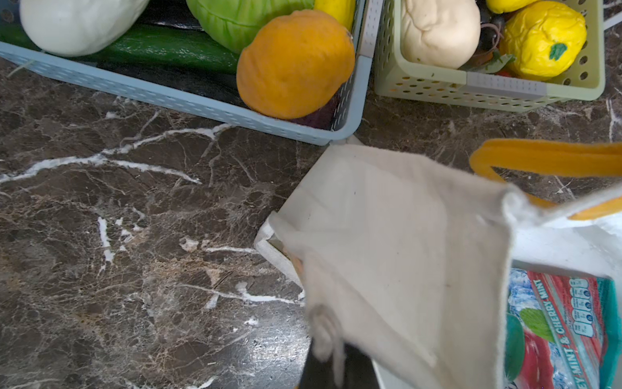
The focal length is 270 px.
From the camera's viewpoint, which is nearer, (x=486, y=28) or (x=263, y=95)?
(x=263, y=95)

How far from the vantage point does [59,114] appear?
0.267 meters

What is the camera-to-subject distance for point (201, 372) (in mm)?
270

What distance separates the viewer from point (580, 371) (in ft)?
0.615

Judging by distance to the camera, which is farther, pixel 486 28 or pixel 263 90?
pixel 486 28

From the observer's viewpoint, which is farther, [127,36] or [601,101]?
[601,101]

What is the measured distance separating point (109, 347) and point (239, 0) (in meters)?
0.296

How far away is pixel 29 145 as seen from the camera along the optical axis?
264 mm

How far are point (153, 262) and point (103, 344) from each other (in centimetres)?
7.7

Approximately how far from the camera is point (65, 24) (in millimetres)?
178

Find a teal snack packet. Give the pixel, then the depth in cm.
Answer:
(556,337), 19.9 cm

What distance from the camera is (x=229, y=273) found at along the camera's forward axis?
27.4 cm

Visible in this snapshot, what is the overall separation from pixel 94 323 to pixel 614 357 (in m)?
0.426

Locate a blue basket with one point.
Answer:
[163,96]

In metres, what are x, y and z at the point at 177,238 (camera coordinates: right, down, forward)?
(-0.126, 0.039, 0.271)

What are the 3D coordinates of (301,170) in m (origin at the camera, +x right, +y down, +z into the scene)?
(-0.009, -0.024, 0.281)

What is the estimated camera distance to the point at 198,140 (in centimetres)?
27.5

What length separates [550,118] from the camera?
0.305 metres

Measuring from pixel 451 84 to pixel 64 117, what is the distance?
0.353 metres
